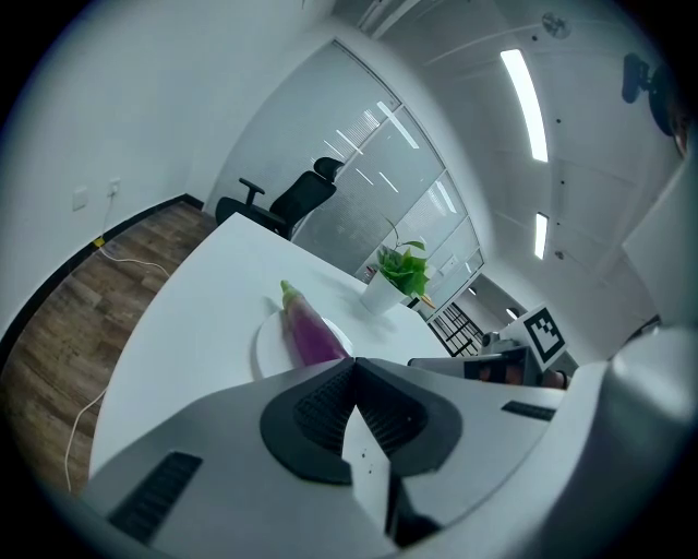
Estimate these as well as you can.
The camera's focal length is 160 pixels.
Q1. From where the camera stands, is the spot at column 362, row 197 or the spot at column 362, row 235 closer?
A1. spot at column 362, row 197

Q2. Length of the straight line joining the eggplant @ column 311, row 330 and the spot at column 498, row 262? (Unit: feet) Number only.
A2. 16.3

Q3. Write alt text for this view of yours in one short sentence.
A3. Fisheye view over a gripper facing a white table in an office, with a purple vegetable on a plate and a potted plant.

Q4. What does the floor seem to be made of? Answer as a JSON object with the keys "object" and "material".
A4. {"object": "floor", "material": "wood or wood-look planks"}

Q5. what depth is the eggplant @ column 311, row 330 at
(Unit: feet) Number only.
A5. 0.6

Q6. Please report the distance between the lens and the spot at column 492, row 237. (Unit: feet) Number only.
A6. 10.1

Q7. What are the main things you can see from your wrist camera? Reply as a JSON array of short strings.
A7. ["white table", "purple eggplant with a green stem end", "white plate", "potted green plant", "black office chair", "glass partition", "wood-look floor", "ceiling lights", "black-and-white square marker", "gripper"]

